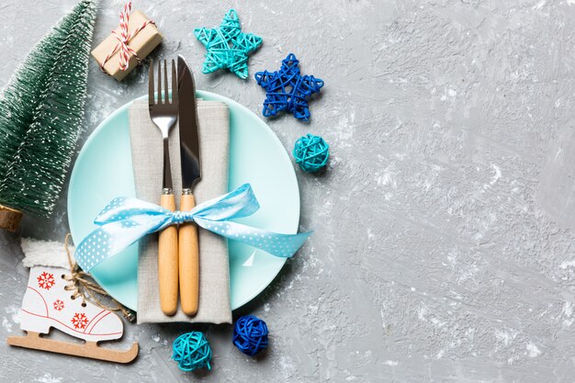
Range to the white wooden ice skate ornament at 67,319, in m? 0.86 m
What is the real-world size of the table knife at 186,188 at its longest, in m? 0.22 m
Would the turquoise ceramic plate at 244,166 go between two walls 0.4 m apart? yes
